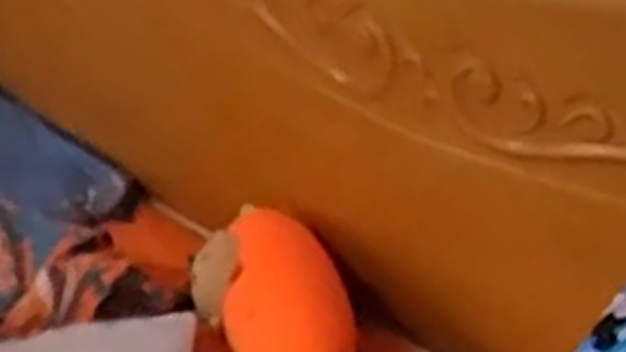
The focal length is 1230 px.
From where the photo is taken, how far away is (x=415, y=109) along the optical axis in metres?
1.403

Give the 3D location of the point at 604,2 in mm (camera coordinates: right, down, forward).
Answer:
(297, -177, 1236)

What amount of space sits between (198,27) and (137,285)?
34.2 centimetres

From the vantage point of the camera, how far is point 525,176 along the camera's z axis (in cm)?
136.9

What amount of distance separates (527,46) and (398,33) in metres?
0.168

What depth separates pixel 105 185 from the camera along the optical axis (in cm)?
185.6

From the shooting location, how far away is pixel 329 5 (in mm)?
1487

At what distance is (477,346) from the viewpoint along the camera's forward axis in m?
1.644

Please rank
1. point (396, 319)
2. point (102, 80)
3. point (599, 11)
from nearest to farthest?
1. point (599, 11)
2. point (396, 319)
3. point (102, 80)

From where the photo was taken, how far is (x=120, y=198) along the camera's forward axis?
1822 mm

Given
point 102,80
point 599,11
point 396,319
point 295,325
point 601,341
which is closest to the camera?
point 601,341

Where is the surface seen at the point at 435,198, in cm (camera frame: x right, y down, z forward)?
(14.8, 2.8, 149.1)

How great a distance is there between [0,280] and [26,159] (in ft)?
1.165

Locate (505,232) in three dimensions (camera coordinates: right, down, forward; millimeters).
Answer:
(229, 68, 1461)

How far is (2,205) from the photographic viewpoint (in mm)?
1638

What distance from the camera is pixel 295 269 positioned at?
4.650 ft

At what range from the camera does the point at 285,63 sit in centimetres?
152.1

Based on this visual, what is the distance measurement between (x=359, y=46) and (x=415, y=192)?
199 mm

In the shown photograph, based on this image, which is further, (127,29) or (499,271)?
(127,29)

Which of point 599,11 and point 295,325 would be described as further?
point 295,325

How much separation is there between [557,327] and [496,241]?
0.489 feet

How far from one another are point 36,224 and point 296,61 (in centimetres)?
50.0

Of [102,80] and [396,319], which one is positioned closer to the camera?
[396,319]
